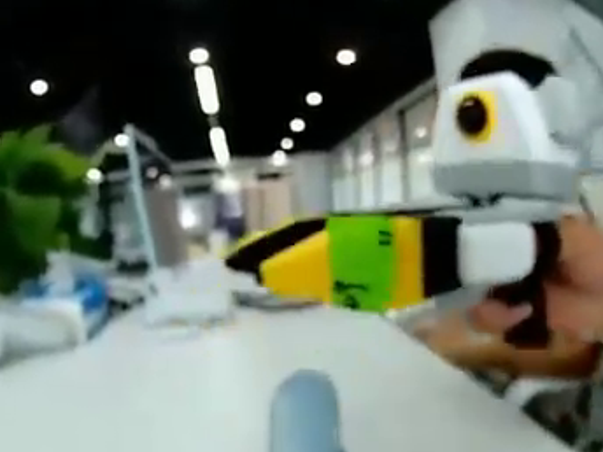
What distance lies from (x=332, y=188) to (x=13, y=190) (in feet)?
20.961

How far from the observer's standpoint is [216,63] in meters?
3.968

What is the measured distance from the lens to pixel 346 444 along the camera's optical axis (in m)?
0.159

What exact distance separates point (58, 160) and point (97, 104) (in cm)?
139.3

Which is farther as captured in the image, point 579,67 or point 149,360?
point 579,67

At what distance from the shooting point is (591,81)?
1153 mm

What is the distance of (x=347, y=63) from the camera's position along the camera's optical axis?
408.0cm

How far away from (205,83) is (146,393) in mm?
4531

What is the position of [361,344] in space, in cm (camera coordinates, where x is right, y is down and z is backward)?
(5.3, 10.3, -31.3)

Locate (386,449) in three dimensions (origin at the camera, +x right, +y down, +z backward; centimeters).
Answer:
(4.0, 10.5, -15.1)

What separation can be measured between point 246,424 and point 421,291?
0.134m

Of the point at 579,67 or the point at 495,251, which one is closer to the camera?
the point at 495,251

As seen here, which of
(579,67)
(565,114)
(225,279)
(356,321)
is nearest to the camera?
(565,114)

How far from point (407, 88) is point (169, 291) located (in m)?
4.973

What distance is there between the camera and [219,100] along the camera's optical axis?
16.351 feet

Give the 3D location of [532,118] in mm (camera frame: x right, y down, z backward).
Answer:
(110, -59, -153)

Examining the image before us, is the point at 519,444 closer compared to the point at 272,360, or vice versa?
the point at 519,444

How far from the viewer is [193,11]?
2871mm

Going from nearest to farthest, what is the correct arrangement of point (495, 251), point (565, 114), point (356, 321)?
point (495, 251)
point (565, 114)
point (356, 321)

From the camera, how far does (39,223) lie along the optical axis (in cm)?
33.0

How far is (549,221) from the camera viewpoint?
0.482 ft

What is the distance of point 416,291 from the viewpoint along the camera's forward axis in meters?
0.109

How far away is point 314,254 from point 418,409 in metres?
0.138
